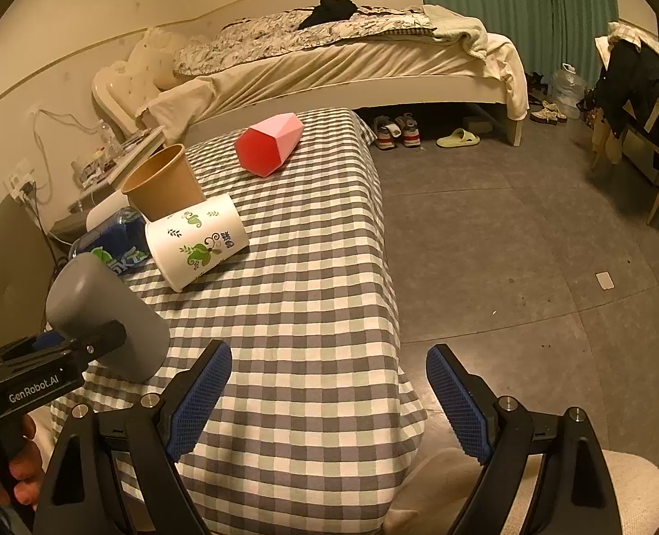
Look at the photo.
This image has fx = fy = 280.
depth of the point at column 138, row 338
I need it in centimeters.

16.4

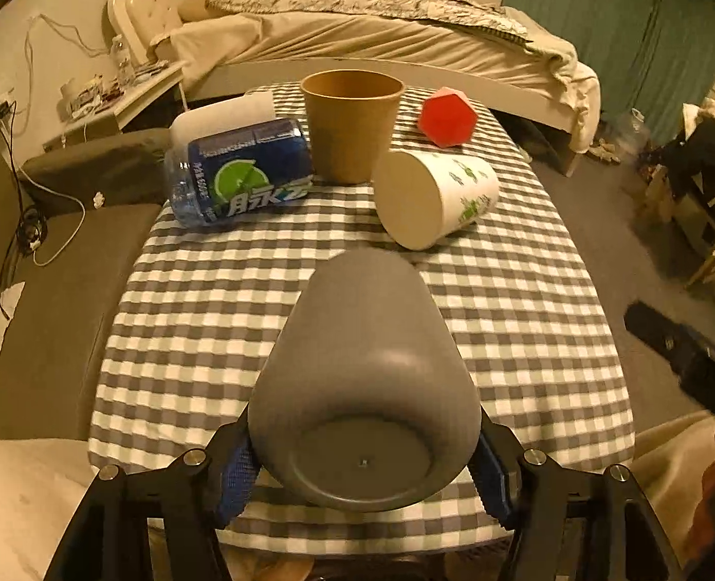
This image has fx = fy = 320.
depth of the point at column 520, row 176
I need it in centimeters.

30.9

